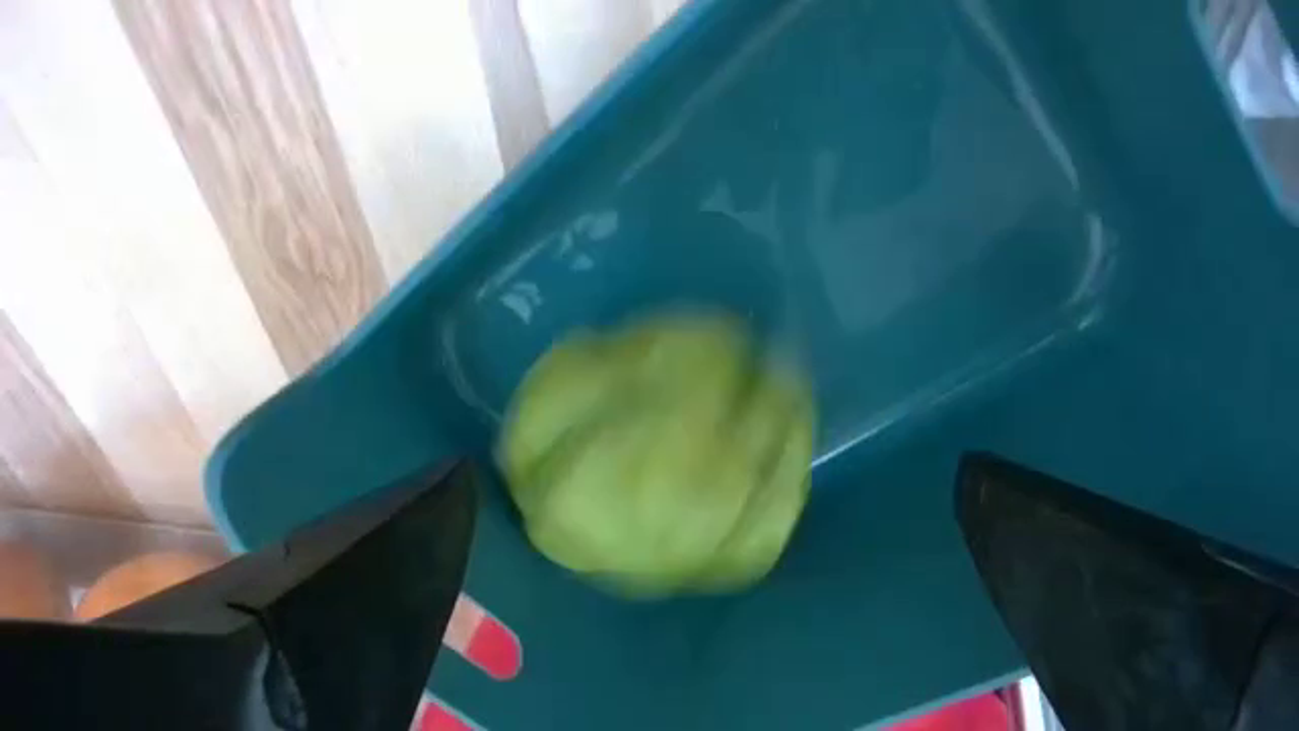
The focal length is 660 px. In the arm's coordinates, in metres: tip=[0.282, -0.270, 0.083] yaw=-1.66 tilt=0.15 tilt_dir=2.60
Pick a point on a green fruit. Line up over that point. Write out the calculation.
Green fruit: pixel (660, 443)
Going straight down, the gripper lands at: (715, 383)
Error right in the picture ≈ -0.011 m
Error up in the picture ≈ -0.009 m
Picture right, in the arm's axes = (cos(yaw), sin(yaw)) = (cos(-1.66), sin(-1.66)) = (-0.089, -0.996)
Picture up, in the arm's axes = (-sin(yaw), cos(yaw)) = (0.996, -0.089)
Move = error right × picture right + error up × picture up = -0.011 × (-0.089, -0.996) + (-0.009) × (0.996, -0.089) = (-0.008, 0.012) m
Goal = tip + move = (0.282, -0.270) + (-0.008, 0.012) = (0.274, -0.258) m
Length of the move = √((-0.008)² + 0.012²) = 0.014 m
Lined up before the move (within 0.02 m)? 0.014 < 0.02, so yes
